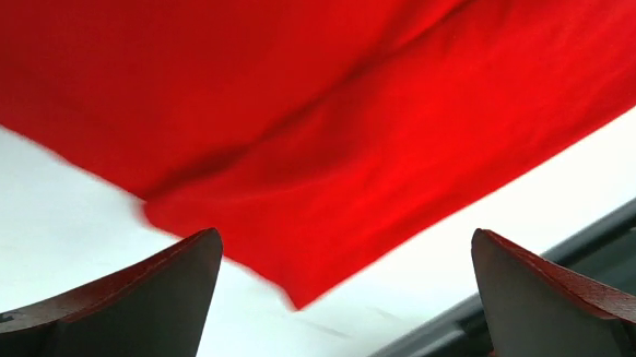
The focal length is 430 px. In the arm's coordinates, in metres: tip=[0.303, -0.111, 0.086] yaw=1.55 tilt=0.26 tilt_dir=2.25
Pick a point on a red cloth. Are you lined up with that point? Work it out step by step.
Red cloth: pixel (308, 90)
Spot straight below the gripper: (310, 131)
Gap right in the picture ≈ 0.000 m
Gap up in the picture ≈ 0.022 m
Picture right, in the arm's axes = (cos(yaw), sin(yaw)) = (cos(1.55), sin(1.55)) = (0.021, 1.000)
Picture up, in the arm's axes = (-sin(yaw), cos(yaw)) = (-1.000, 0.021)
Move = gap right · picture right + gap up · picture up = 0.000 · (0.021, 1.000) + 0.022 · (-1.000, 0.021) = (-0.022, 0.000) m
Goal = tip + move = (0.303, -0.111) + (-0.022, 0.000) = (0.281, -0.111) m
Distance to move = √((-0.022)² + 0.000²) = 0.022 m
Lined up (within 0.02 m)? 0.022 ≥ 0.02, so no
